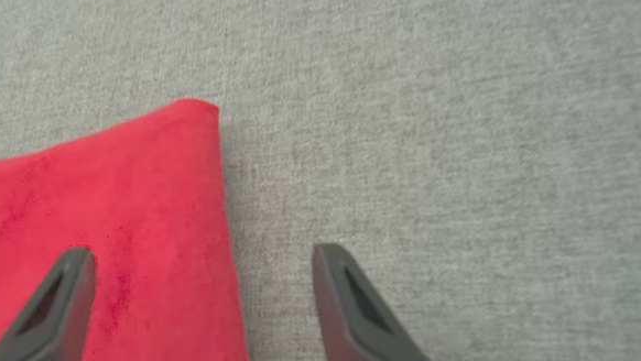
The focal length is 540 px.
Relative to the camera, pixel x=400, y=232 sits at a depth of 14.2 cm.
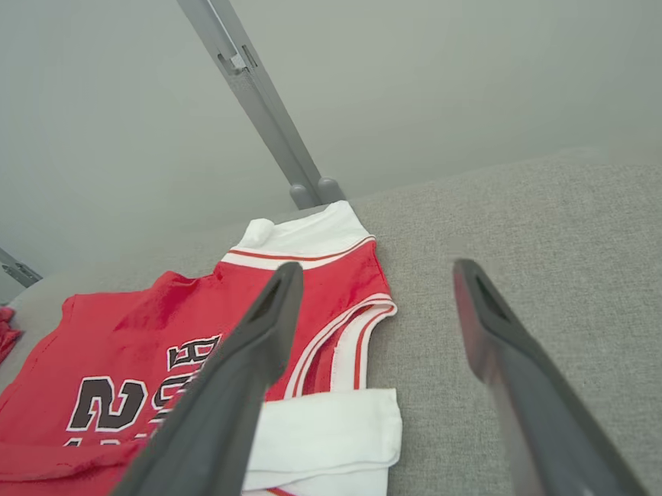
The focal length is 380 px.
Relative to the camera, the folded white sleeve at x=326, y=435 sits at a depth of 20.8 cm.
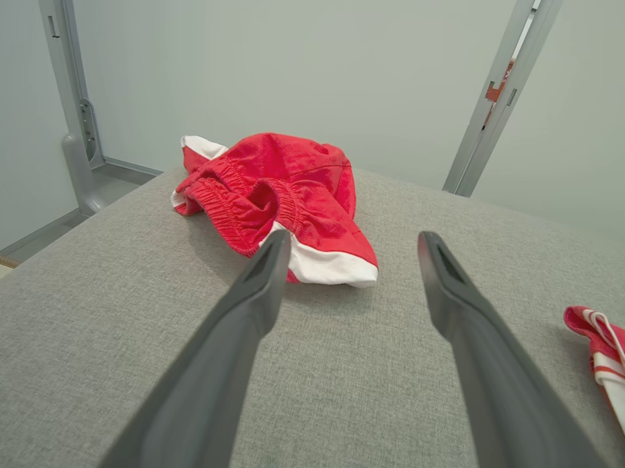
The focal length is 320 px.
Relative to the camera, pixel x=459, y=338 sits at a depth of 7.3 cm.
